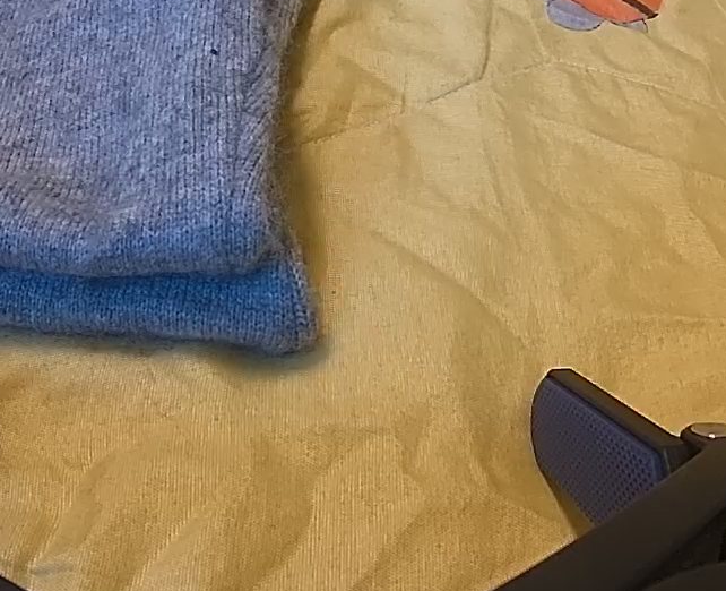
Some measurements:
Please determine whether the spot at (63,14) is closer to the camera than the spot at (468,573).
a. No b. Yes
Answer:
a. No
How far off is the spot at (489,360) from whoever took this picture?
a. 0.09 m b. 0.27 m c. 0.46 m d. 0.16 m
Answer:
d. 0.16 m
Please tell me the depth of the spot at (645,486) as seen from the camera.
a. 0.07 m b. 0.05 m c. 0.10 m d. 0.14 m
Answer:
c. 0.10 m
